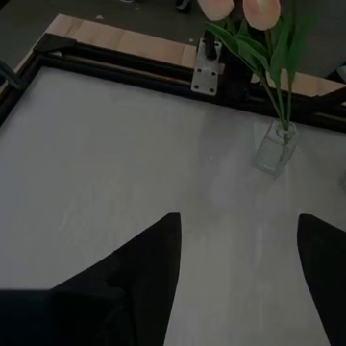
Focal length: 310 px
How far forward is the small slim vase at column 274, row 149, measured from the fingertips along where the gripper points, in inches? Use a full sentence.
Projected onto the approach axis, the distance from the fingertips to the small slim vase at column 274, row 149 comes to 15.7 inches.
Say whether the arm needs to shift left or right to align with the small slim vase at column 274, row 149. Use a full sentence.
The side of the gripper that the small slim vase at column 274, row 149 is on is the right.
